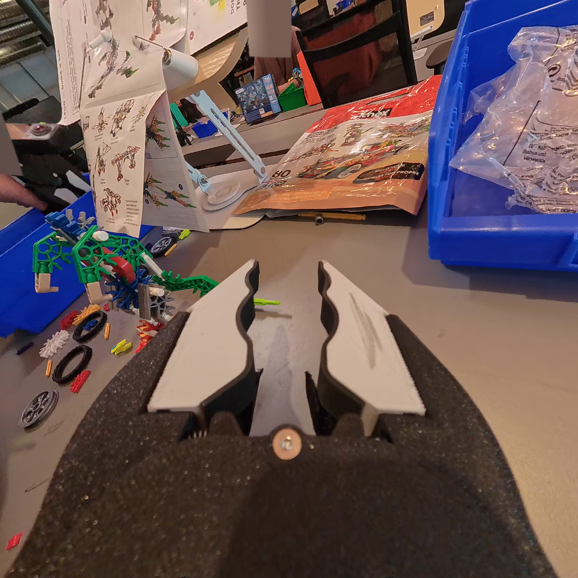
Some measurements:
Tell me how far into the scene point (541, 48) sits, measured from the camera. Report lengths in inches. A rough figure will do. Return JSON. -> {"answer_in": 7}
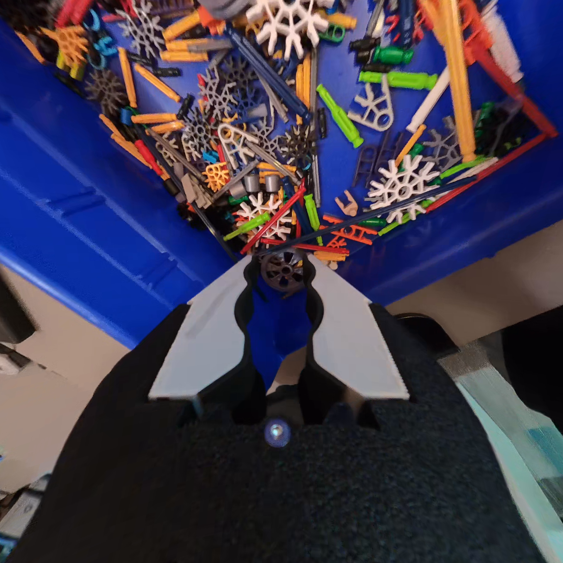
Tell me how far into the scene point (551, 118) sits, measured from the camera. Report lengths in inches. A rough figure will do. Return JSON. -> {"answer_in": 4}
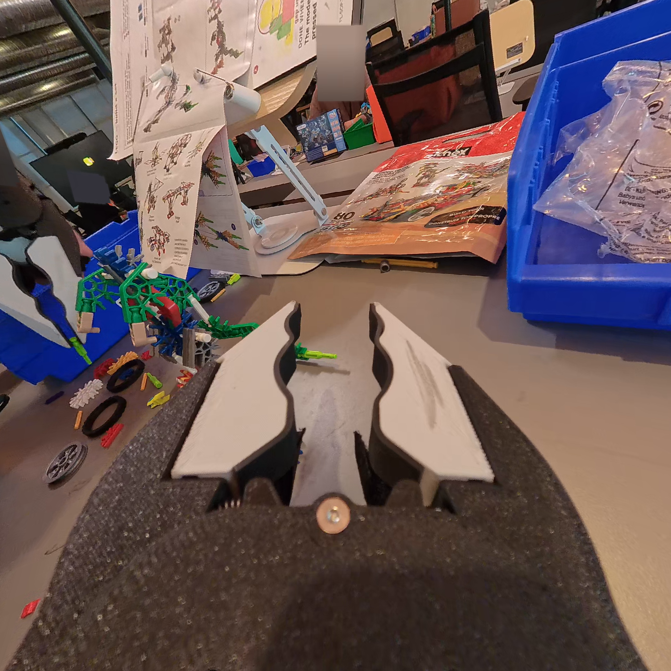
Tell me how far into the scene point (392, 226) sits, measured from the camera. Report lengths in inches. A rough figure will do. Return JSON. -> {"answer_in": 12}
